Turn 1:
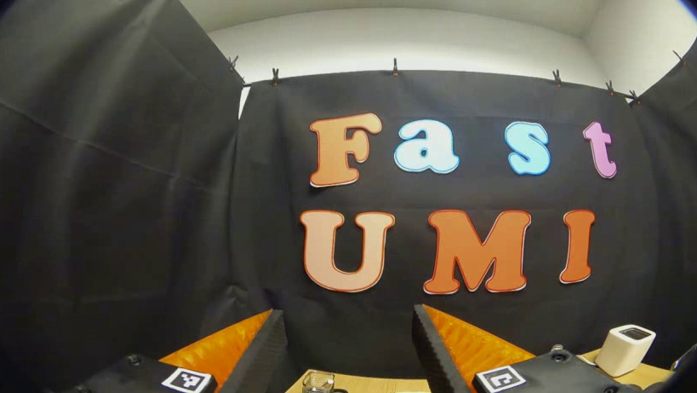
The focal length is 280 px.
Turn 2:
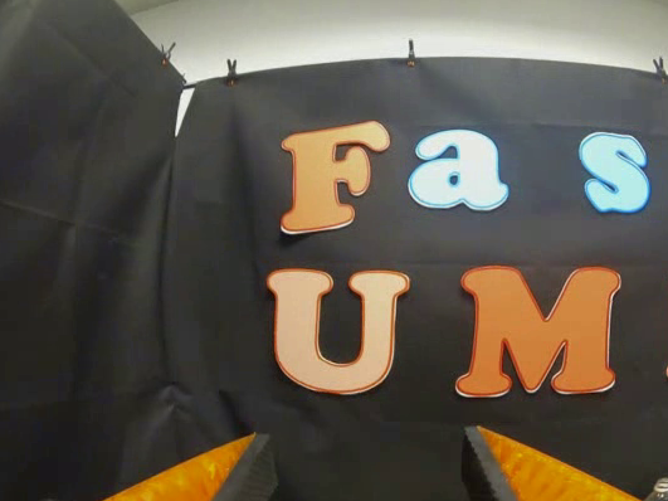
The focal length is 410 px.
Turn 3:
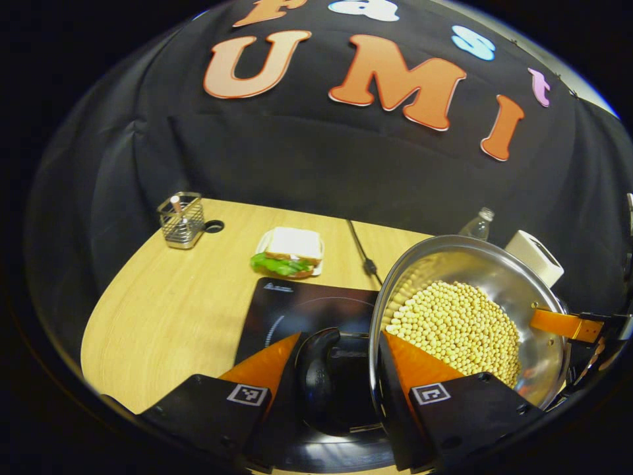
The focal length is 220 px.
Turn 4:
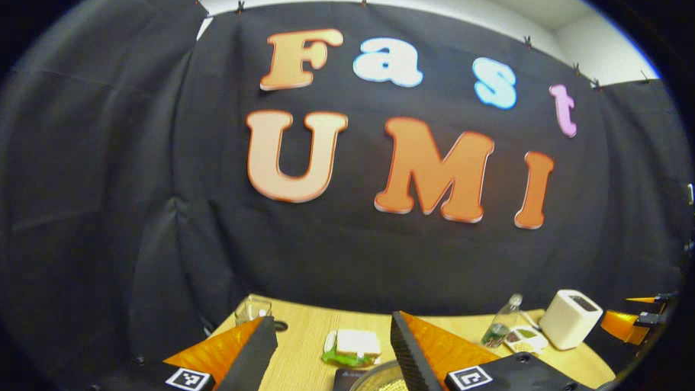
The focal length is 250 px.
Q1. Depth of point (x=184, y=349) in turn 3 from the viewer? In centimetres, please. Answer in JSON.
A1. {"estimate_cm": 23.6}

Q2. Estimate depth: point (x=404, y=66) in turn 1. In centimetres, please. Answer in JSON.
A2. {"estimate_cm": 125.3}

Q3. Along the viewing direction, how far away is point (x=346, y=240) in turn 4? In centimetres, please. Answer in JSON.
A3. {"estimate_cm": 70.9}

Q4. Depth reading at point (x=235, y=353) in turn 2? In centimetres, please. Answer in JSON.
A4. {"estimate_cm": 96.6}

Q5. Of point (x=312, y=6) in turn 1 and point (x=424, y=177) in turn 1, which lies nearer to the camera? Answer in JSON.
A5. {"estimate": "point (x=424, y=177) in turn 1"}

